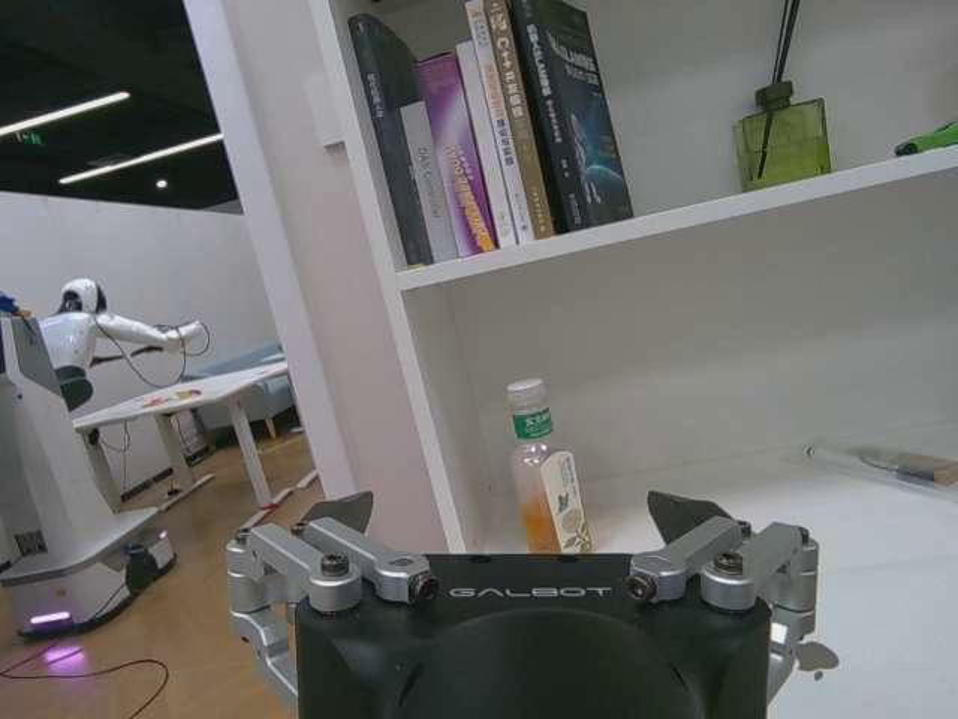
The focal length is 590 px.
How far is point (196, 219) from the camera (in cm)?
484.4
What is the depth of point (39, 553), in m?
2.258
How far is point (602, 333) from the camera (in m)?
0.781
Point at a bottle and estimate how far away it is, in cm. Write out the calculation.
Pixel: (544, 468)
Opposite edges: (512, 475), (573, 462)
Apparent span = sqrt((573 - 512)**2 + (475 - 462)**2) = 62 px
True span ~ 6.6 cm
Depth = focal length * true span / apparent span = 590 * 6.6 / 62 = 62.8 cm
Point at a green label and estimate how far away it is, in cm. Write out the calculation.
Pixel: (530, 426)
Opposite edges: (514, 429), (551, 421)
Apparent span = sqrt((551 - 514)**2 + (429 - 421)**2) = 38 px
True span ~ 3.8 cm
Depth = focal length * true span / apparent span = 590 * 3.8 / 38 = 59.0 cm
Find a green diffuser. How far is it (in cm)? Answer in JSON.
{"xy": [780, 141], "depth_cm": 67.8}
